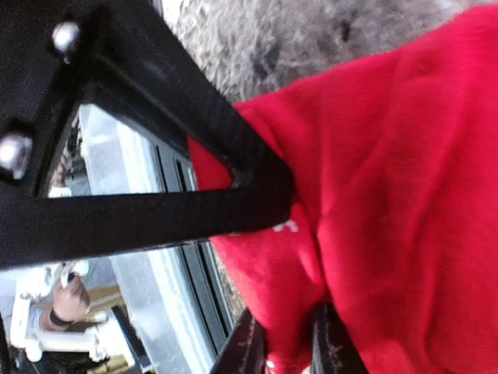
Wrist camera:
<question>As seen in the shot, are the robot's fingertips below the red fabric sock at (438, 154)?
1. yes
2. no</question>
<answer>1.</answer>
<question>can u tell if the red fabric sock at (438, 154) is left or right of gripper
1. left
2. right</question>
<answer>2.</answer>
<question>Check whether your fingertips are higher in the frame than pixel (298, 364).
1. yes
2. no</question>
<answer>1.</answer>
